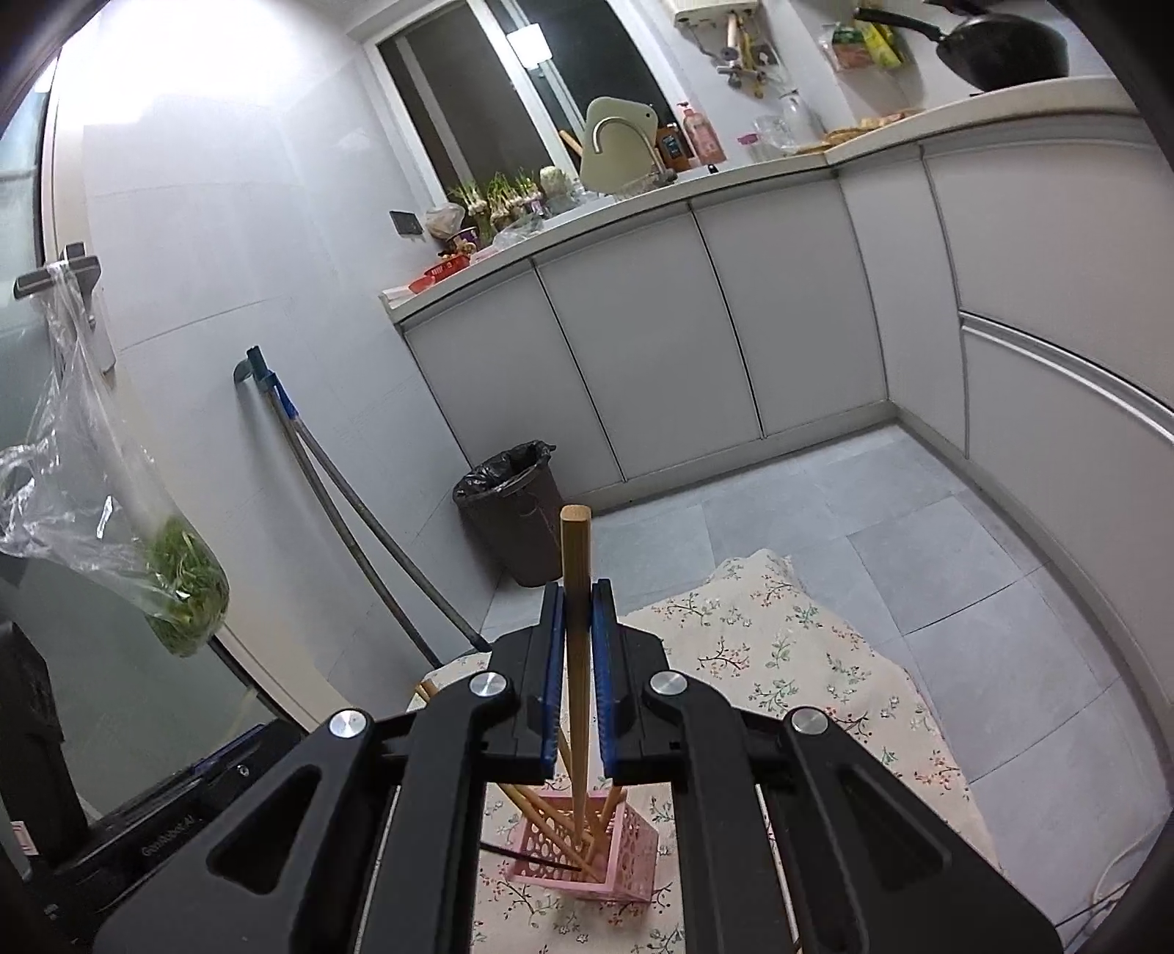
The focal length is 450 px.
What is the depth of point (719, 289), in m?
0.989
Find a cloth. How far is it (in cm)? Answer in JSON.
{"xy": [748, 634], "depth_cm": 43.9}
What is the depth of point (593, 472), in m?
1.268
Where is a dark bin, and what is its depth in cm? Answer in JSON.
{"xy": [511, 501], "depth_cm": 103.4}
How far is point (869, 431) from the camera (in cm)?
112.0
